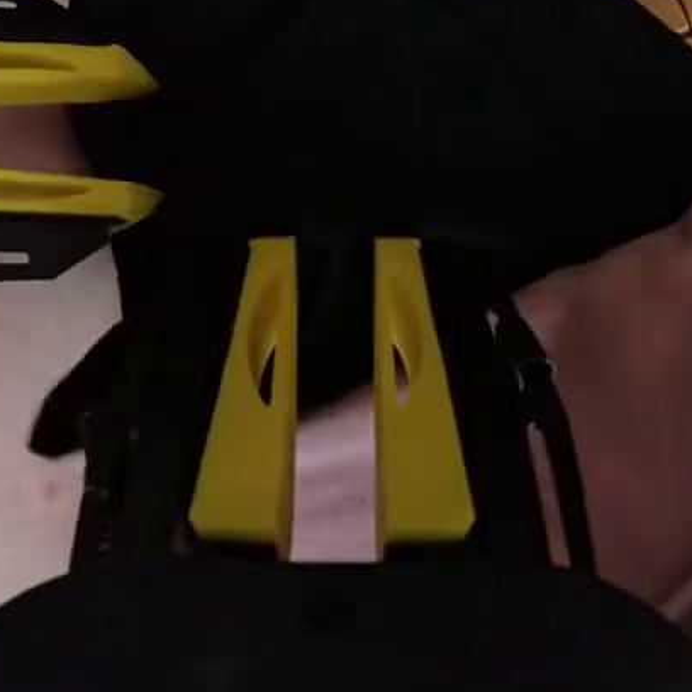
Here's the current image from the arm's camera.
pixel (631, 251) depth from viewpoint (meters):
0.166
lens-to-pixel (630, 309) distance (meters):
0.166
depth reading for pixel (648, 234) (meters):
0.167
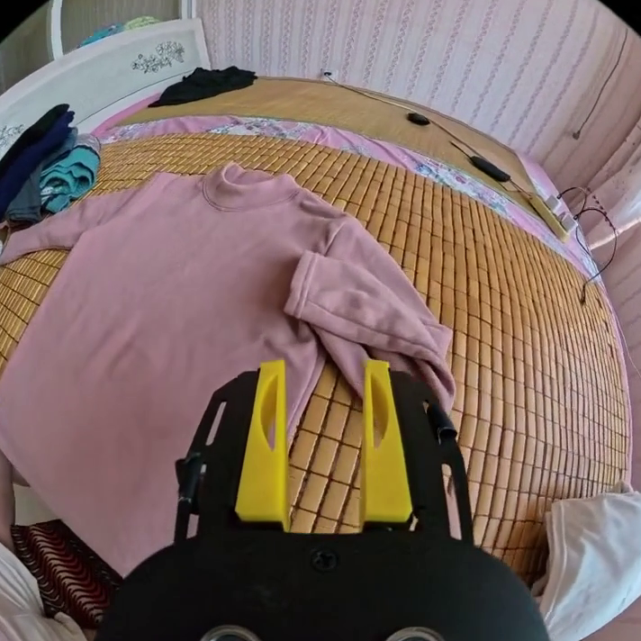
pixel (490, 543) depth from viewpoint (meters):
0.224
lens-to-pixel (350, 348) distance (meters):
0.325
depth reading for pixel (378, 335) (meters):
0.330
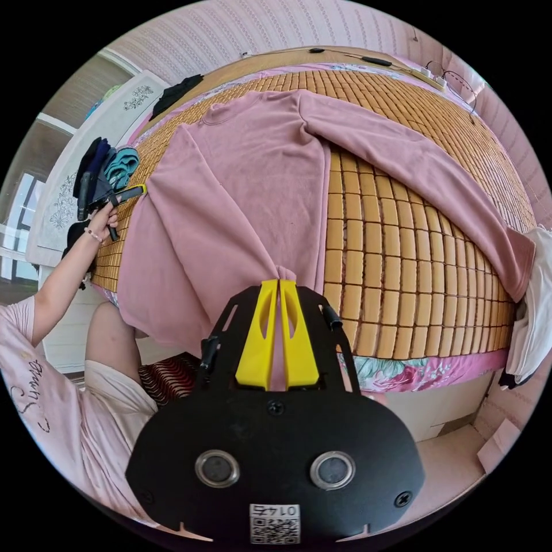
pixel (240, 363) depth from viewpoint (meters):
0.064
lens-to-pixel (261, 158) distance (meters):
0.268
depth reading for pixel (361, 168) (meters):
0.213
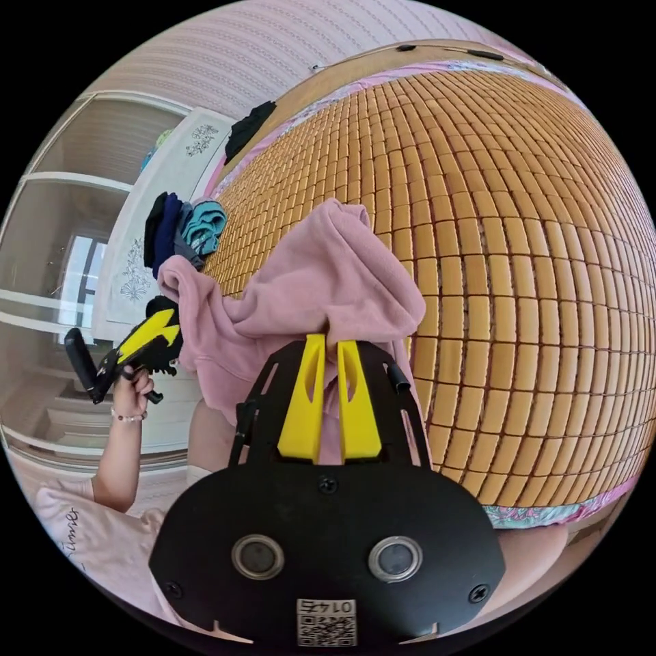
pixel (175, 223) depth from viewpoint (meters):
0.529
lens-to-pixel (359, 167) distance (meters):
0.284
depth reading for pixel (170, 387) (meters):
1.243
